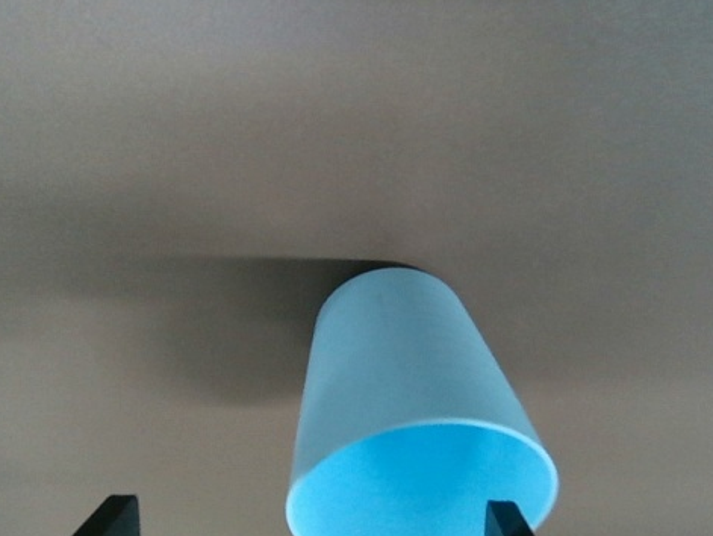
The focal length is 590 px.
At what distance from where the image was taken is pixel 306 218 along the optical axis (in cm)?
20.1

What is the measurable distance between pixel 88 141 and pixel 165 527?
21.1 centimetres

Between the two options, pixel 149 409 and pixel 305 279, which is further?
pixel 149 409

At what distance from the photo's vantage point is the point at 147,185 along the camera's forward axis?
0.189 metres

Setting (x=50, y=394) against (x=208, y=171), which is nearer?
(x=208, y=171)

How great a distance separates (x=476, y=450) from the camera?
20.4 centimetres

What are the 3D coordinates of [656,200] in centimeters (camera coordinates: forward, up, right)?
(20.8, 2.3, 10.5)

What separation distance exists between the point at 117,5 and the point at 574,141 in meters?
0.141

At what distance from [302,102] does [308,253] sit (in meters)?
0.054

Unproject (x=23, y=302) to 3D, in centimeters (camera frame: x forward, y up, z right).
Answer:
(21.0, -1.2, -12.1)

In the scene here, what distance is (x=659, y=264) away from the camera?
8.84 inches

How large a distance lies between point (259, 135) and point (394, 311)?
0.226 ft

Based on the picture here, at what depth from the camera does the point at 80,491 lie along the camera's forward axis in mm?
274

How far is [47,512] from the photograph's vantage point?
282 millimetres

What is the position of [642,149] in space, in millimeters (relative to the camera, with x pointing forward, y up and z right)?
(197, 39, 94)

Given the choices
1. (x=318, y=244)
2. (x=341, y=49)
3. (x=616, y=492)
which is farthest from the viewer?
(x=616, y=492)

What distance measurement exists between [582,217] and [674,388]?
11.3 centimetres

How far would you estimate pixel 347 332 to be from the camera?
187mm

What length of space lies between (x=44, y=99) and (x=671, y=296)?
0.763 ft

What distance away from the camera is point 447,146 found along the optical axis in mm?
191

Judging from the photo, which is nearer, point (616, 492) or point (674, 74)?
point (674, 74)

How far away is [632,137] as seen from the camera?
19.4 centimetres

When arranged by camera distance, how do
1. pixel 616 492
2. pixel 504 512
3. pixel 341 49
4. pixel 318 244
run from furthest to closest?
pixel 616 492
pixel 318 244
pixel 341 49
pixel 504 512
